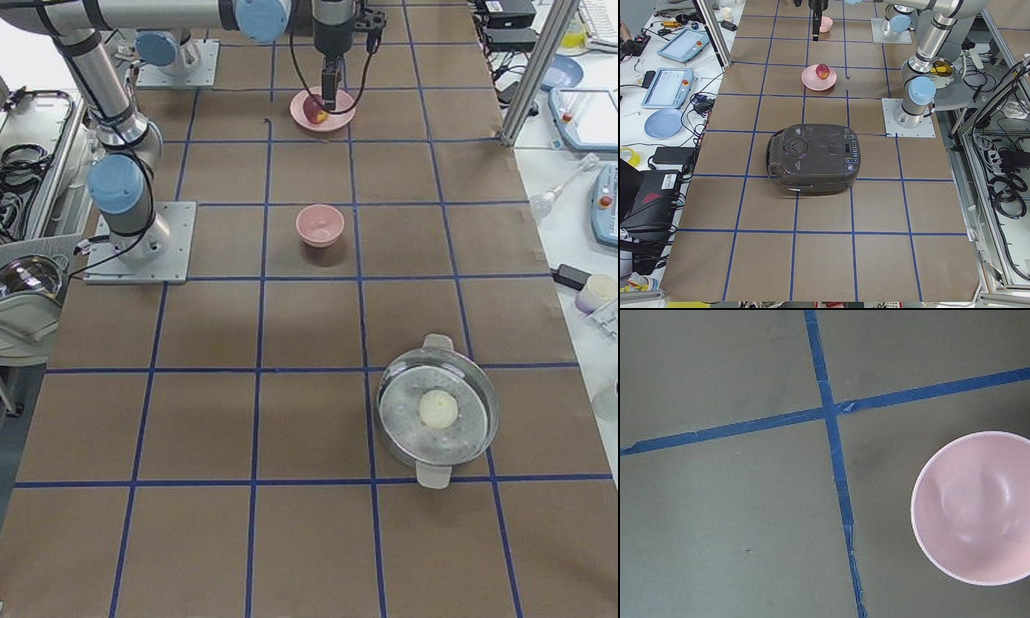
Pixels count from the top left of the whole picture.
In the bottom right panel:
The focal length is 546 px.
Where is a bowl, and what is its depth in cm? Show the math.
Position in the image: (989, 508)
Opposite edges: (990, 431), (990, 585)
Size in pixels = 585 - 431 = 154 px
Physical size ~ 11.7 cm
Distance from the camera = focal length * physical size / size in pixels = 546 * 11.7 / 154 = 41.5 cm
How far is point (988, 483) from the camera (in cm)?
45.1
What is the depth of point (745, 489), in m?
0.471
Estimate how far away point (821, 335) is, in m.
0.452
